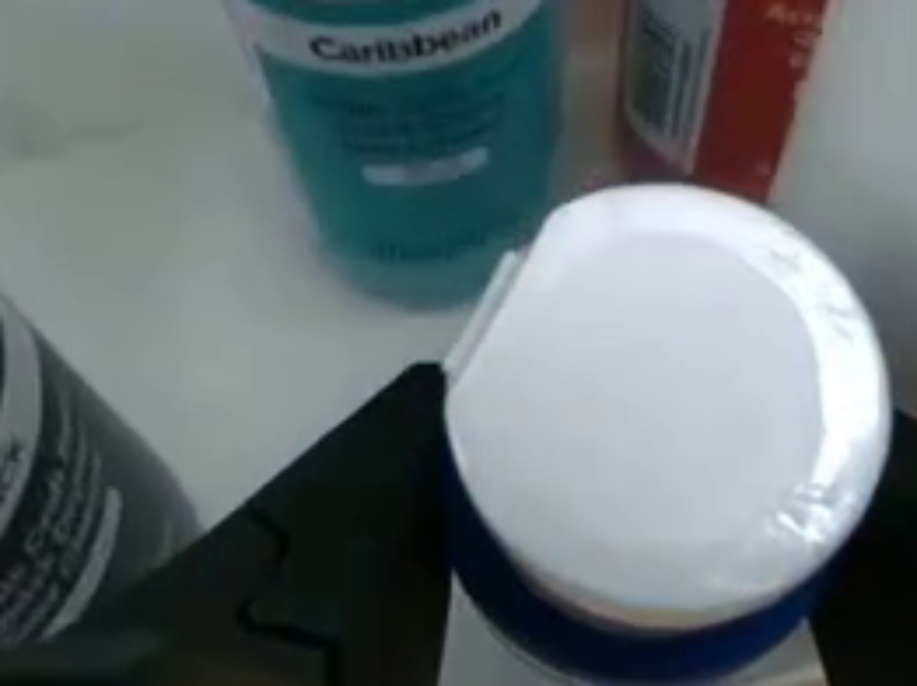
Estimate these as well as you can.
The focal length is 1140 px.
Exceeds 0.06 m in width: the white cap at [666, 407]?
Answer:
Nope.
Tell me the distance from the viewpoint to the white cap at [666, 407].
Answer:
0.070 m.
